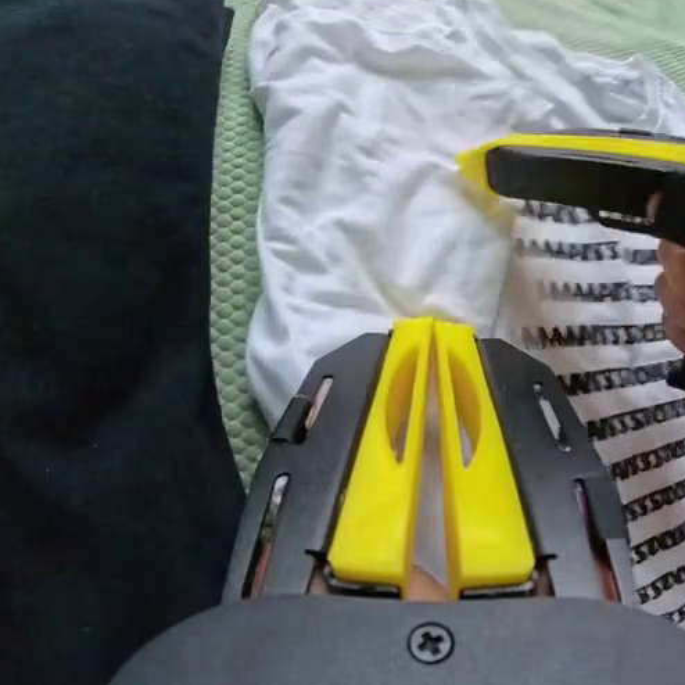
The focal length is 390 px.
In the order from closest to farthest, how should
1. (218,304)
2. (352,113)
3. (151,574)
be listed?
(151,574) < (218,304) < (352,113)

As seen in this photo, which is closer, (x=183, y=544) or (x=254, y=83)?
(x=183, y=544)

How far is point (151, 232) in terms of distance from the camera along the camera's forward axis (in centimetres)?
15.2

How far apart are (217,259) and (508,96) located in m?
0.270

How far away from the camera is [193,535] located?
13.6 centimetres

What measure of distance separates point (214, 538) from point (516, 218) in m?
0.274

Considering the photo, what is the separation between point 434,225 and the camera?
0.805ft

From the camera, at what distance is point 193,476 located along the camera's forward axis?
0.145m

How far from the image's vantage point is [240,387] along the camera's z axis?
0.203 m

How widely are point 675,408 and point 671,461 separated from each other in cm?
4.6

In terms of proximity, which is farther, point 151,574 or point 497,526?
point 151,574

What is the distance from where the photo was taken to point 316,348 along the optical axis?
7.36 inches

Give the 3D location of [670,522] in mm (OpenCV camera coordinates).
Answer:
(253, 149, 215)

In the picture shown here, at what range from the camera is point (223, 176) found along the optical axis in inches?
9.13

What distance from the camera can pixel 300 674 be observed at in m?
0.044

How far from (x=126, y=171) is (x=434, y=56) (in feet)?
0.869

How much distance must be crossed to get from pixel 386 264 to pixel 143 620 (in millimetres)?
210

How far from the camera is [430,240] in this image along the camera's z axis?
24.3cm

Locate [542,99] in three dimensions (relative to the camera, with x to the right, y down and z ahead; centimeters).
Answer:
(16.8, -22.4, 27.8)

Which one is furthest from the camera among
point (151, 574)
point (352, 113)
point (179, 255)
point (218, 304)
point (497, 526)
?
point (352, 113)

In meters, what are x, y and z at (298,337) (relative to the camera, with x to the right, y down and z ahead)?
(-0.021, -0.002, 0.189)

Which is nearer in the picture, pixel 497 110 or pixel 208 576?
pixel 208 576

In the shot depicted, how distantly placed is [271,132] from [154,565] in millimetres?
234
